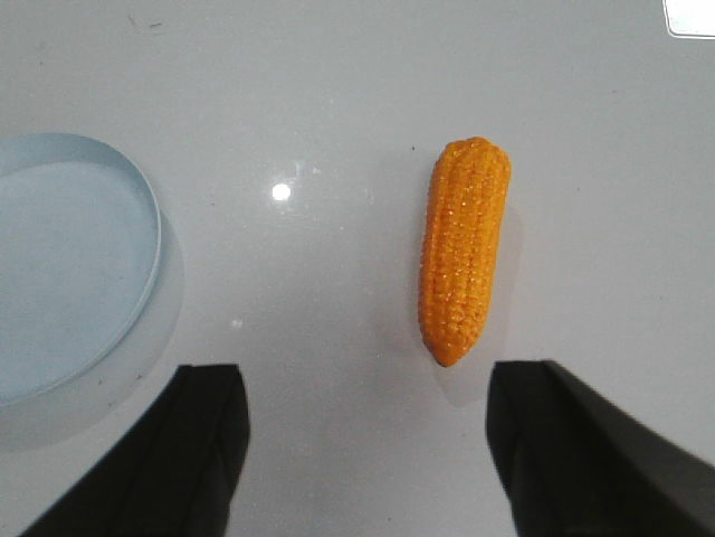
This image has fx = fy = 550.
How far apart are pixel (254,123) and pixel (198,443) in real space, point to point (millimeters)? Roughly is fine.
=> Close to 333 mm.
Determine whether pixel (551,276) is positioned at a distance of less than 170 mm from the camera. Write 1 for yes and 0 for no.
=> 0
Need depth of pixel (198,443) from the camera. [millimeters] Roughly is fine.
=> Roughly 87 mm.
